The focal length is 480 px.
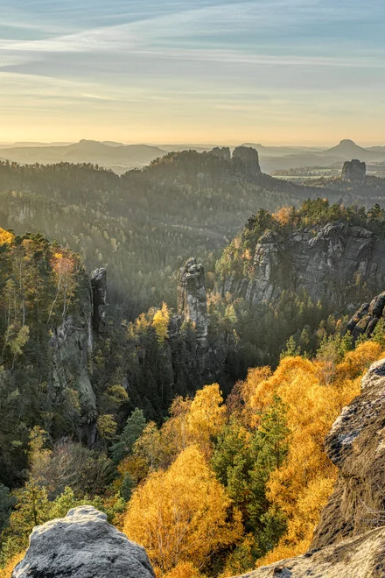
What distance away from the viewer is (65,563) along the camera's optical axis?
31.6ft

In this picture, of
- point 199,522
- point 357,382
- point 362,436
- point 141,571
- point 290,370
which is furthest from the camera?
point 290,370

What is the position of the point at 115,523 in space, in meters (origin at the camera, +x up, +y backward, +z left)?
(-17.78, -34.61, 5.87)

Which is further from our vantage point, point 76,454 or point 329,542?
point 76,454

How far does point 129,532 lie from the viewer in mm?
27239

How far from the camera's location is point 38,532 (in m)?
10.8

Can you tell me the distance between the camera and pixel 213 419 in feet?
167

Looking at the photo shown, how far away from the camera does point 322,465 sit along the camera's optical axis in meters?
27.6

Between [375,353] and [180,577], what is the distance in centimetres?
4193

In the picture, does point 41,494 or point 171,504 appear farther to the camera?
point 41,494

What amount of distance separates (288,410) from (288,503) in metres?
9.05

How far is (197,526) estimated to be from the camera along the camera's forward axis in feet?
90.9

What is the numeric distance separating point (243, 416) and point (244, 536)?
2697 cm

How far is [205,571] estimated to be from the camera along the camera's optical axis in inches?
1080

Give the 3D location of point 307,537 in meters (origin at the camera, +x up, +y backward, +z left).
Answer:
(-12.76, -22.90, -5.91)

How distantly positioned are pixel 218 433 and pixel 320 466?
21.9 meters

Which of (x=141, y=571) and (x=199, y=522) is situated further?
(x=199, y=522)

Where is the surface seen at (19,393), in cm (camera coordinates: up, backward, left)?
(-1447, -6497, 2347)

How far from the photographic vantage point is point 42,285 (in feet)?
246

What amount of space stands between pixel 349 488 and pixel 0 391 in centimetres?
6058

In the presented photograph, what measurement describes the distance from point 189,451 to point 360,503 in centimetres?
2986

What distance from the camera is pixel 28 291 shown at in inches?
2907

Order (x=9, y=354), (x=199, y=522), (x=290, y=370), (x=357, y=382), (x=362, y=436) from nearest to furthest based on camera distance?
1. (x=362, y=436)
2. (x=199, y=522)
3. (x=357, y=382)
4. (x=290, y=370)
5. (x=9, y=354)
